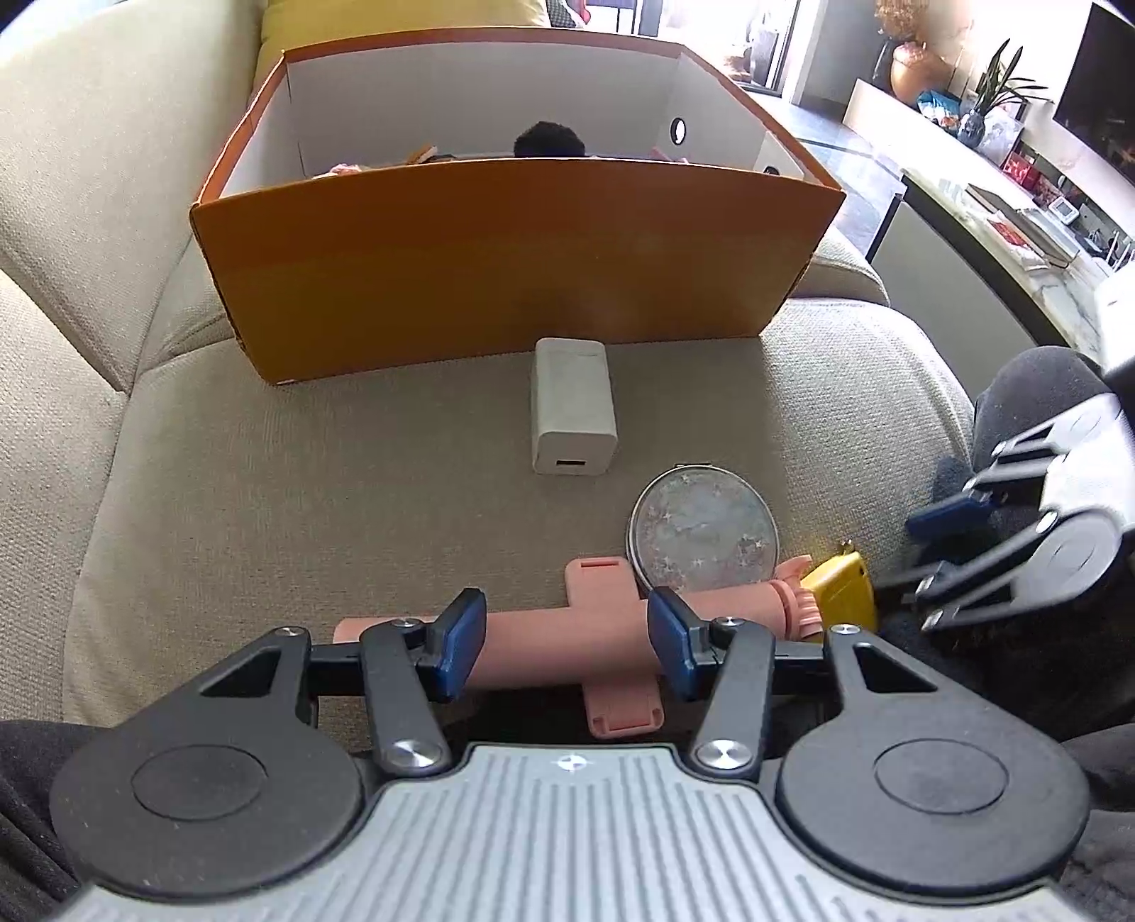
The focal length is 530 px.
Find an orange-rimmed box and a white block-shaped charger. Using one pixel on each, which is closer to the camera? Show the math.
Orange-rimmed box: pixel (482, 251), depth ≈ 20.4 cm
White block-shaped charger: pixel (573, 408), depth ≈ 22.7 cm
Depths: 20.4 < 22.7
Closer to the camera: orange-rimmed box
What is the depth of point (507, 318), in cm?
24.7
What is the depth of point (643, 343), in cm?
28.7
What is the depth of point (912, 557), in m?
0.227
